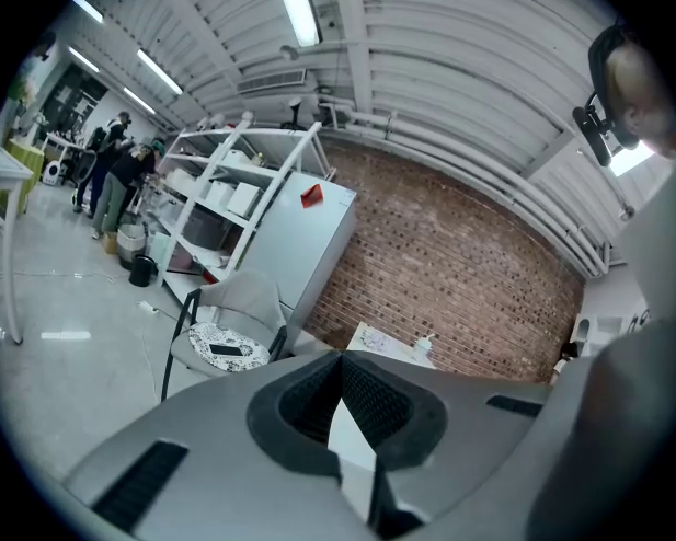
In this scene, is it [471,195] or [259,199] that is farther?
[471,195]

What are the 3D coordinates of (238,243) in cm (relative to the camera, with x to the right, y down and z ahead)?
(-72.8, -19.6, 109.4)

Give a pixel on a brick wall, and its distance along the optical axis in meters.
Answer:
(446, 288), 1.452 meters

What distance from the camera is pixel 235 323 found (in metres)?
1.058

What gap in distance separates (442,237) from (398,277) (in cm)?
63.3

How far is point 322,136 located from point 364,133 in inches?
27.92

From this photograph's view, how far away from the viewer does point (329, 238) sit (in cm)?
103.9

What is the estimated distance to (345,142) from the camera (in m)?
1.831

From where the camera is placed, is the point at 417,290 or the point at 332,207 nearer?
the point at 332,207

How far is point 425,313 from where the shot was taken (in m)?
1.463

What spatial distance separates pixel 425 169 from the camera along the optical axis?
1.617m

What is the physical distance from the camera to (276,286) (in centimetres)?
104.5

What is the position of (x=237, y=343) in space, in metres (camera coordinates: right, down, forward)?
(-0.538, 0.390, 0.763)

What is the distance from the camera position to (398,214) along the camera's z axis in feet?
5.303

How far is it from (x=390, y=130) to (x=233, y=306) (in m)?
2.173

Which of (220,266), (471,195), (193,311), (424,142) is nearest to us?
(193,311)

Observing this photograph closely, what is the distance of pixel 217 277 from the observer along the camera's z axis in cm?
109.1

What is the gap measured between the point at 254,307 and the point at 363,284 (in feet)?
3.290
